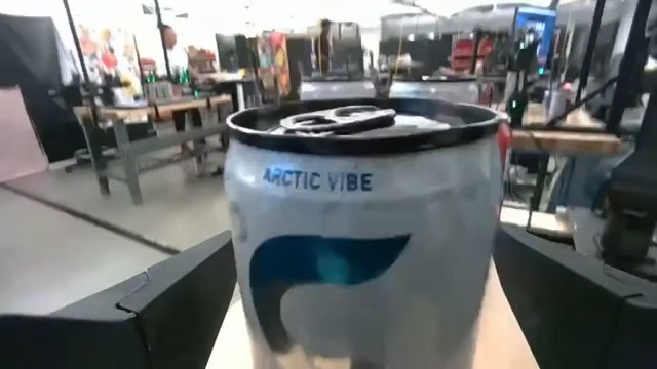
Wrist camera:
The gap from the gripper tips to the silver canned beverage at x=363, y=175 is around 5 cm.
